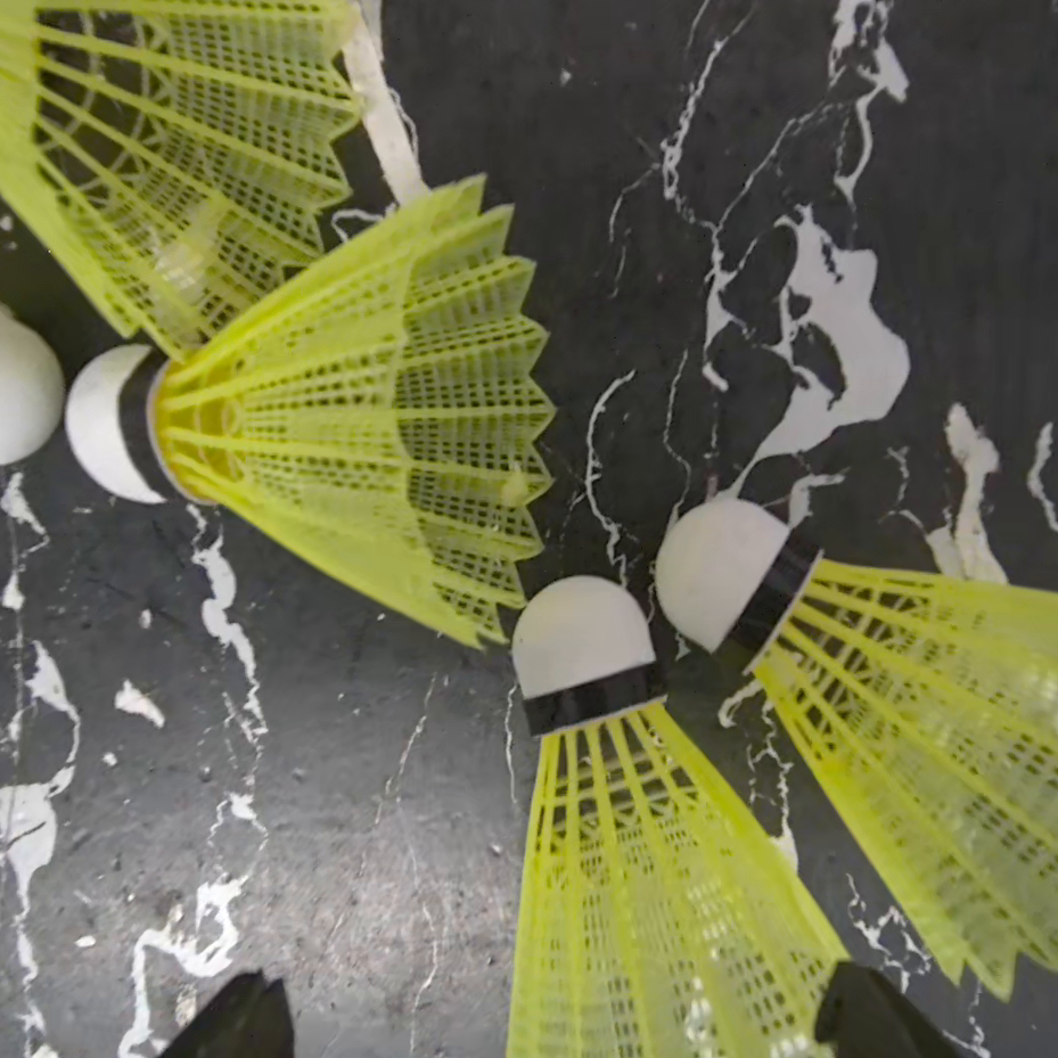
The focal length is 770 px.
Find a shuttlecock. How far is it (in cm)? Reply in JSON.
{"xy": [679, 951], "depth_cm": 11.7}
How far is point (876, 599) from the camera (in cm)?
13.1
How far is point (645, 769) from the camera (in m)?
0.136
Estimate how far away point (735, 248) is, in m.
0.147
